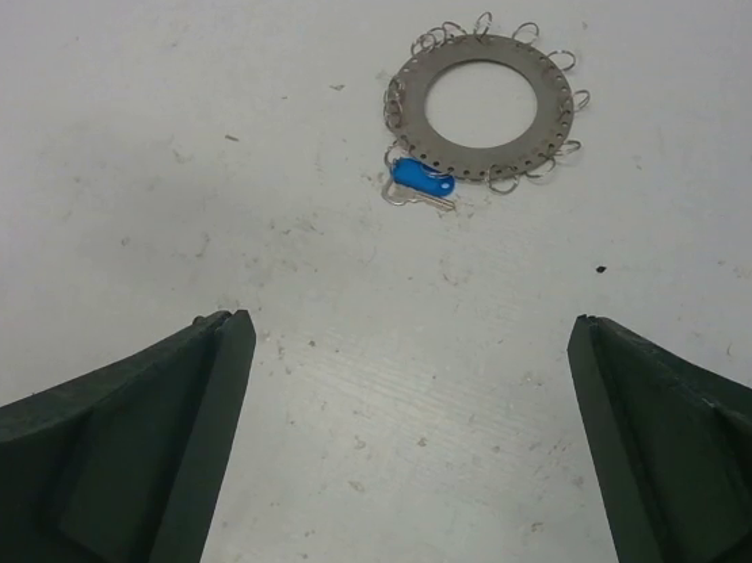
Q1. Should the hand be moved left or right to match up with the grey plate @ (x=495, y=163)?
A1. Right

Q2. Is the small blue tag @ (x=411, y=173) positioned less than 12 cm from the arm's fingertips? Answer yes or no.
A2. No

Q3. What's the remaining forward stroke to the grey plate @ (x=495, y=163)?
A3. Around 23.8 cm

